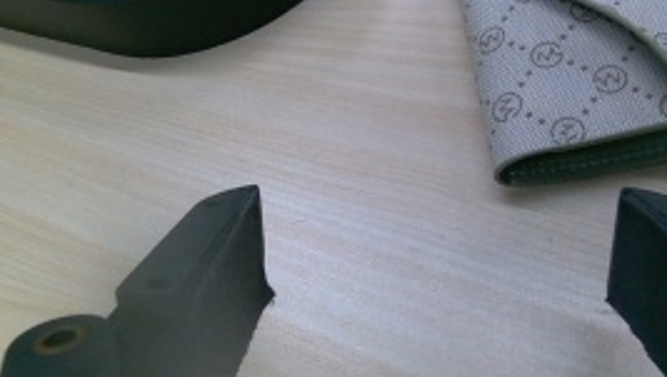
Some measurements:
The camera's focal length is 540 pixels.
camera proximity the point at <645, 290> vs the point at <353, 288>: The point at <645, 290>.
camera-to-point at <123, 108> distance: 8 inches.
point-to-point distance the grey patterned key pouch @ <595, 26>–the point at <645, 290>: 3 inches.
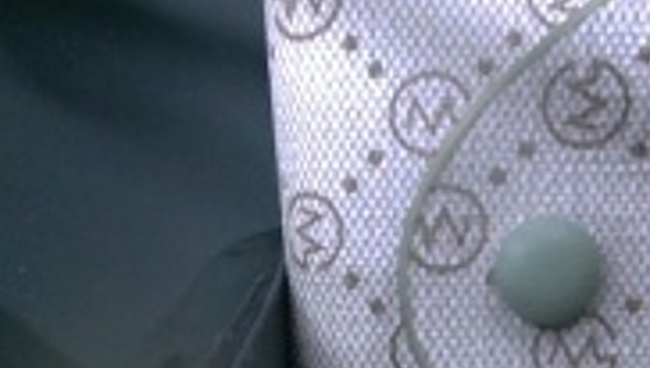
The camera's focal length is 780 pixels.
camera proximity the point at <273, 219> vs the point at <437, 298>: The point at <437, 298>.
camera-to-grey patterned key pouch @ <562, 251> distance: 3 inches.
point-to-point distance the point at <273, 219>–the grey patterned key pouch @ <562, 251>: 3 inches.
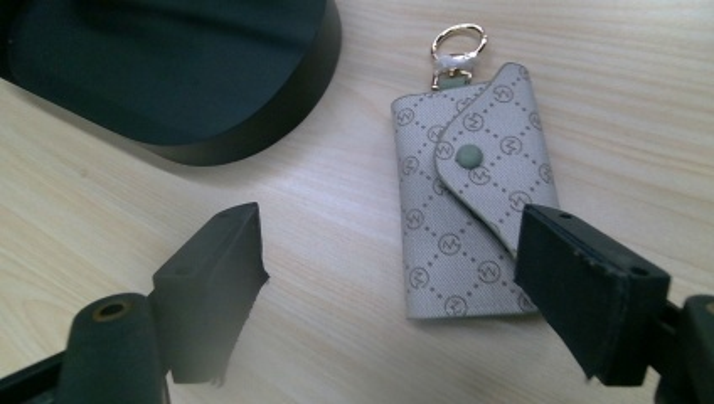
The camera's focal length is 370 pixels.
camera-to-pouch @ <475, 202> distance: 5 inches.
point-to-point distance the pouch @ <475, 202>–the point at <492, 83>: 2 inches.
